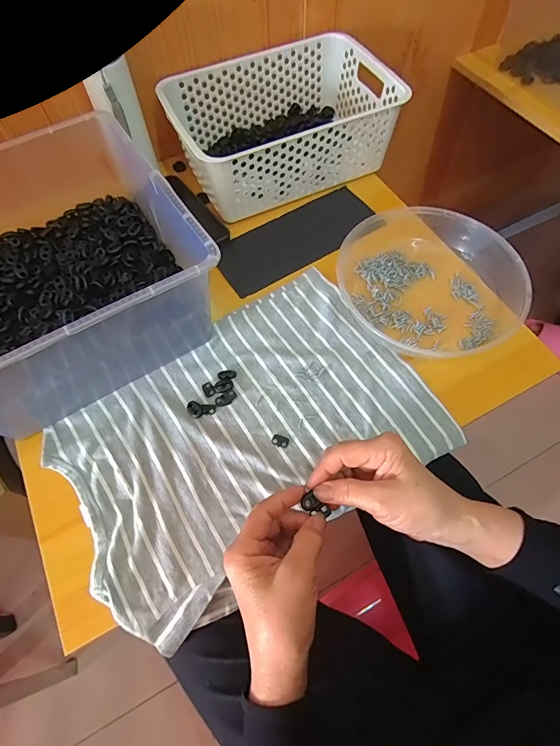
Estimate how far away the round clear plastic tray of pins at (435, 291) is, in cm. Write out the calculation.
Endpoints: (336, 281), (531, 281)
Actual span ≈ 24.8 cm
Apparent span = 531 - 336 = 195 px
Focal length ≈ 400 px
Depth = focal length * actual span / apparent span = 400 * 24.8 / 195 = 50.9 cm
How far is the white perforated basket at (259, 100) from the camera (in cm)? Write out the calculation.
Endpoints: (186, 162), (406, 83)
Actual span ≈ 34.9 cm
Apparent span = sqrt((406 - 186)^2 + (162 - 83)^2) = 234 px
Depth = focal length * actual span / apparent span = 400 * 34.9 / 234 = 59.7 cm
